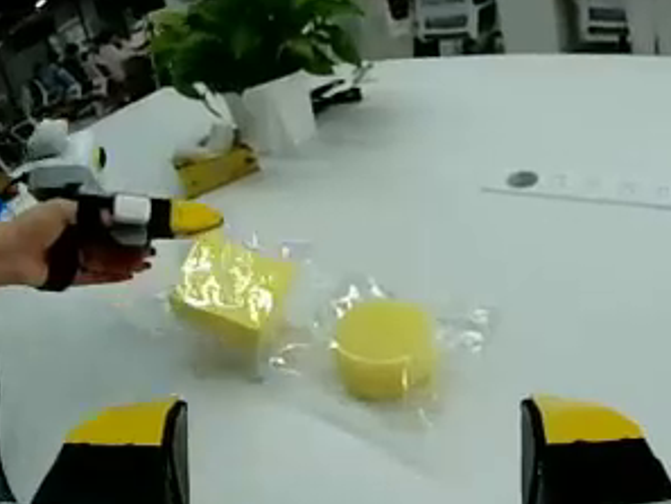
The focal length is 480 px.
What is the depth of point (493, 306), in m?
0.38
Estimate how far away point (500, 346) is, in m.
0.34
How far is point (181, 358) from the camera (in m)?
0.41
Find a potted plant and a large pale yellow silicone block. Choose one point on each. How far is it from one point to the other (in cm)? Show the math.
Potted plant: at (242, 46), depth: about 64.4 cm
Large pale yellow silicone block: at (231, 292), depth: about 39.7 cm
Gap in the image plane: about 30.0 cm
Depth gap = 64.4 - 39.7 = 24.7 cm
Distance = sqrt(gap in the image plane^2 + depth gap^2) = sqrt(30.0^2 + 24.7^2) = 38.9 cm
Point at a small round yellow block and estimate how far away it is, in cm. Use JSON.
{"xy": [382, 337], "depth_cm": 33.1}
